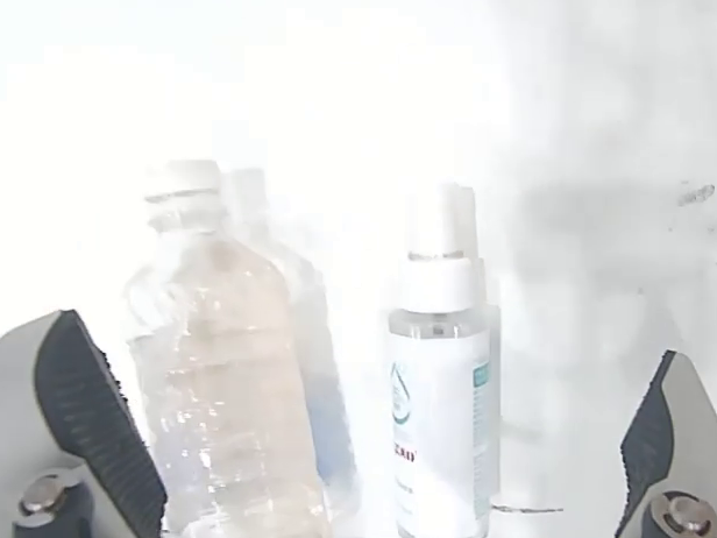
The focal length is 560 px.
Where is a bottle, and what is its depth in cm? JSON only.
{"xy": [250, 420], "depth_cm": 22.2}
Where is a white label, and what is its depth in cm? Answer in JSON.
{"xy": [441, 377], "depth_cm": 19.5}
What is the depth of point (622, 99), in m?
0.201
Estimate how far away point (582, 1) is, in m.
0.196
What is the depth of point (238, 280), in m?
0.227
